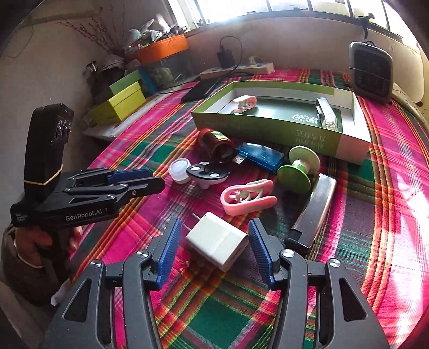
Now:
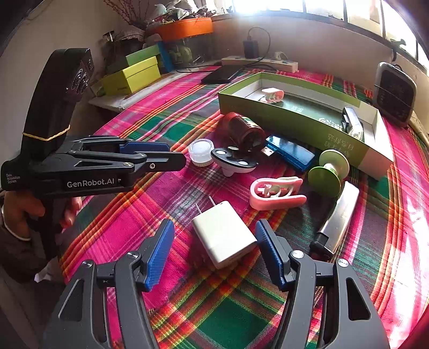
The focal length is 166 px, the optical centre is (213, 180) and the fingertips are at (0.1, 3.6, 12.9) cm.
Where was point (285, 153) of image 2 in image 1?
[255, 158]
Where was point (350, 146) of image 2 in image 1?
[321, 137]
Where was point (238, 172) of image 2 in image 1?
[213, 183]
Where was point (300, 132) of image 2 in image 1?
[271, 134]
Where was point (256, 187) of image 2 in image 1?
[226, 195]
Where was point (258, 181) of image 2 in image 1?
[227, 189]
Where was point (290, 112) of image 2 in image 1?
[259, 118]
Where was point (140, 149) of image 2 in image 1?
[123, 179]
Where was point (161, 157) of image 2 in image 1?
[141, 184]
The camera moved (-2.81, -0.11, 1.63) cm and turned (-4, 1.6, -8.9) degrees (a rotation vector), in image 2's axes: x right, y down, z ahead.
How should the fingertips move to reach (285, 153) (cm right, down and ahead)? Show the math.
Match in image 1: (255, 158)
Lens distortion: too large to triangulate
Depth by eye ≈ 15.0 cm
Right of the camera ≈ 7.1 cm
Down from the camera ≈ -2.6 cm
From the fingertips = (right, down, depth) - fingertips = (7.1, -2.6, 15.0) - (0.1, 3.6, 12.9) = (7.0, -6.2, 2.1) cm
Would closing now pinch that exact spot? no
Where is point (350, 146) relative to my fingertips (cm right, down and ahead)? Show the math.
Match in image 1: (321, 137)
Lens distortion: too large to triangulate
Depth by eye ≈ 12.8 cm
Right of the camera ≈ 14.5 cm
Down from the camera ≈ -3.6 cm
From the fingertips = (right, down, depth) - fingertips = (14.5, -3.6, 12.8) - (0.1, 3.6, 12.9) = (14.4, -7.2, -0.1) cm
Would closing now pinch that exact spot? no
